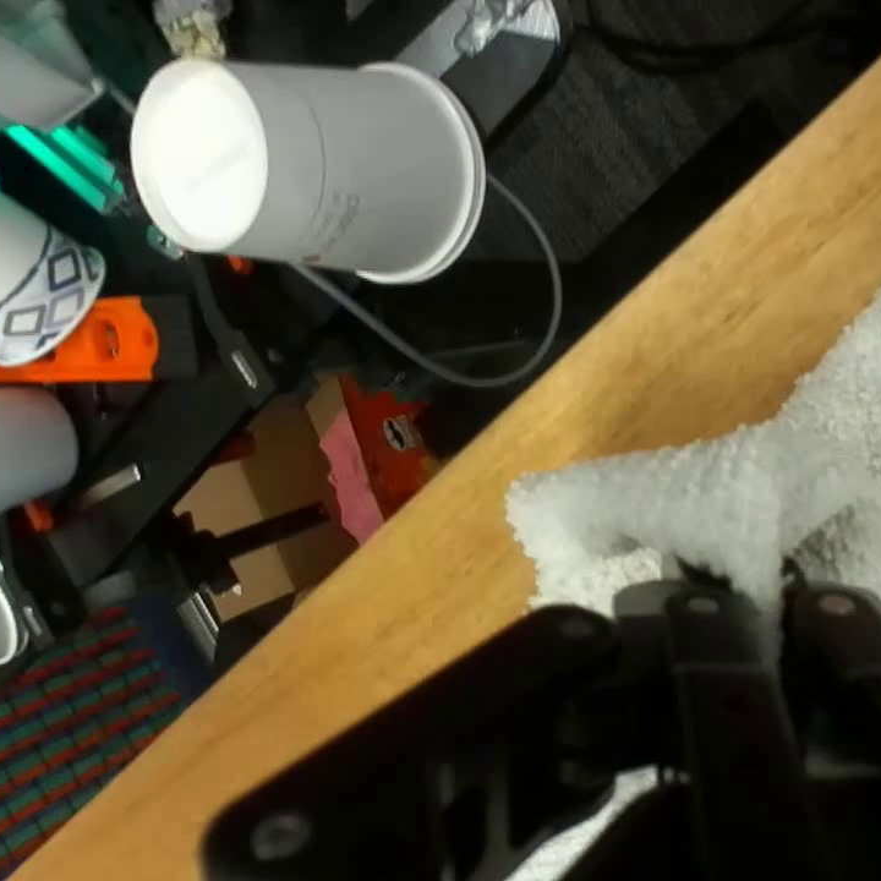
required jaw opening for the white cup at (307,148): 7 cm
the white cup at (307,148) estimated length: 14 cm
